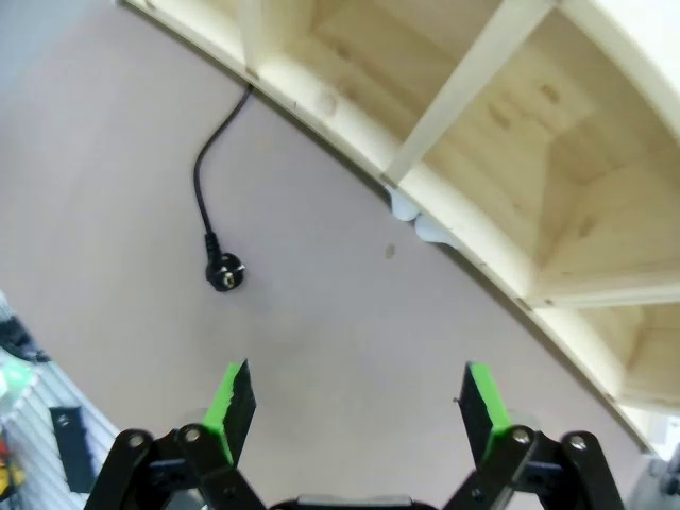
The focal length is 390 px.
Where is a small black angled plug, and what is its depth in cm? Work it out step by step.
Location: (225, 268)
Edge pixels: (206, 275), (229, 253)
Apparent size = sqrt((229 - 206)^2 + (275 - 253)^2) = 32 px
Physical size ≈ 3.2 cm
Distance = focal length * physical size / apparent size = 390 * 3.2 / 32 = 39.0 cm
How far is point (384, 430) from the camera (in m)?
0.398
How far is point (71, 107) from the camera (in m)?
0.392
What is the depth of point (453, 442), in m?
0.406
